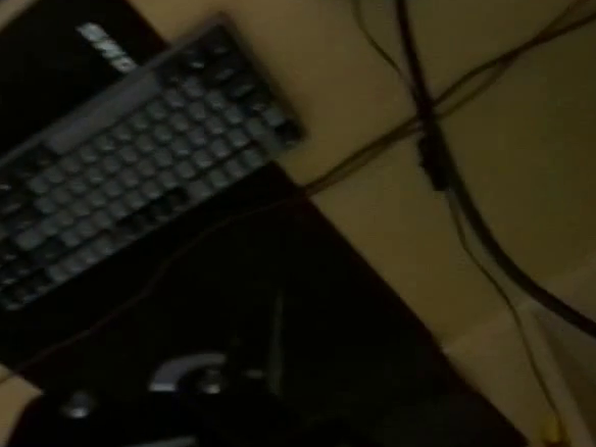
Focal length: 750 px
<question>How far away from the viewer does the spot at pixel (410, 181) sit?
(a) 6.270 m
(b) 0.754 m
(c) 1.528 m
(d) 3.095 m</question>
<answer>(b) 0.754 m</answer>
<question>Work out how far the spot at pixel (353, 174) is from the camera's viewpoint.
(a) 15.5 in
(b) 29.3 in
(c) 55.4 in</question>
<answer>(b) 29.3 in</answer>
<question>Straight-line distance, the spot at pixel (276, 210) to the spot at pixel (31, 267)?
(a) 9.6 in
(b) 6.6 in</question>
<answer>(a) 9.6 in</answer>
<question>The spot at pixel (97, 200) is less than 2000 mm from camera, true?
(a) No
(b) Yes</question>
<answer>(b) Yes</answer>
